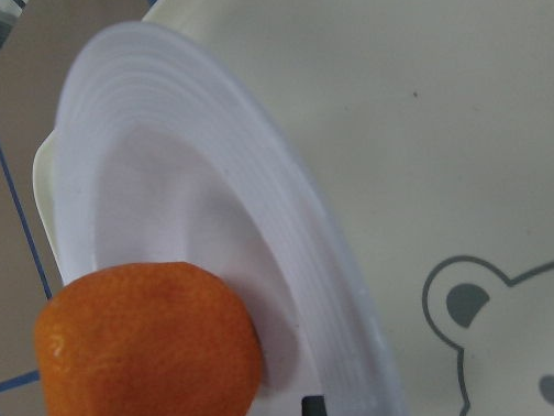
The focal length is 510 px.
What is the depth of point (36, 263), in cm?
42.1
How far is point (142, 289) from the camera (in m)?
0.20
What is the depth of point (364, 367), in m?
0.13
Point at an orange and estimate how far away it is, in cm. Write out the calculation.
Position in the image: (148, 353)
Edge pixels: (44, 398), (253, 328)
Apparent size = √((253 - 44)² + (398 - 328)²) = 220 px
Actual size ≈ 8.2 cm
Distance = focal length · actual size / apparent size = 510 · 8.2 / 220 = 19.0 cm
